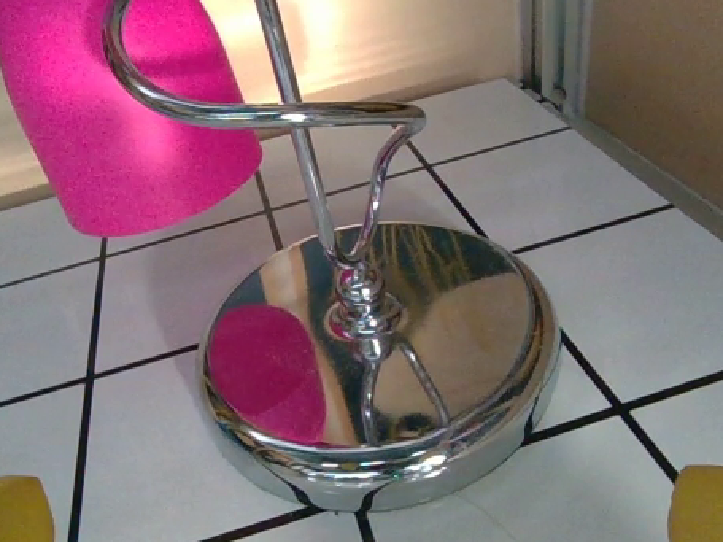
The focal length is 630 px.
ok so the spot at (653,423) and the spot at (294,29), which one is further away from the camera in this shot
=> The spot at (294,29)
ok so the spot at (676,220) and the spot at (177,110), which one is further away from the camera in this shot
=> The spot at (676,220)
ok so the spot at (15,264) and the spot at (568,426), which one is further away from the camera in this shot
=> The spot at (15,264)
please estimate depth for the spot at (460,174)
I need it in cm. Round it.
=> Approx. 38 centimeters
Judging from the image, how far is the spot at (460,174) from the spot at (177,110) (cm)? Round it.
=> Approx. 25 centimeters
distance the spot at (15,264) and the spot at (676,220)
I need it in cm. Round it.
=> Approx. 37 centimeters
